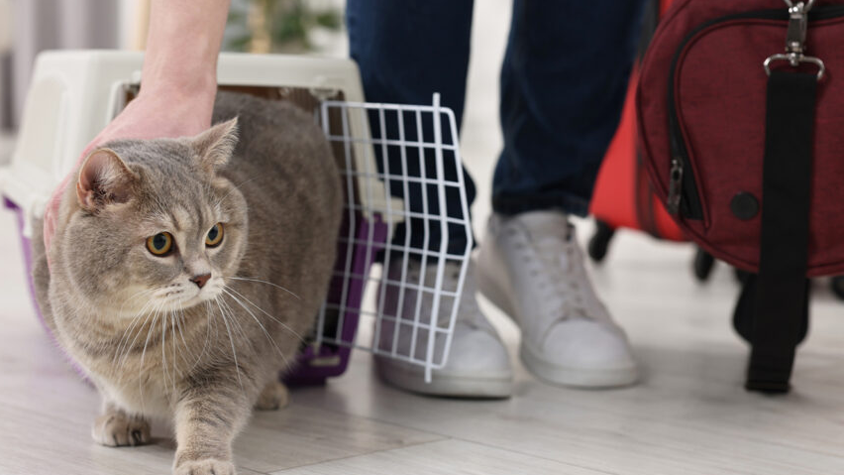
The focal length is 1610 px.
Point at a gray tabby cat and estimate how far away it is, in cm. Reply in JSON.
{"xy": [195, 277], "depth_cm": 115.1}
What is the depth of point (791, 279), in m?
1.335
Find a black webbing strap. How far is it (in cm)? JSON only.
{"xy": [783, 229], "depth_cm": 132.7}
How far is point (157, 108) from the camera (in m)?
1.233
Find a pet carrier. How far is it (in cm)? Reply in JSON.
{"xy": [359, 161], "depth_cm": 142.6}
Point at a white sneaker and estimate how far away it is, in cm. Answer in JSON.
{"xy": [553, 301], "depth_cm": 146.6}
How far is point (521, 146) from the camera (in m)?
1.514
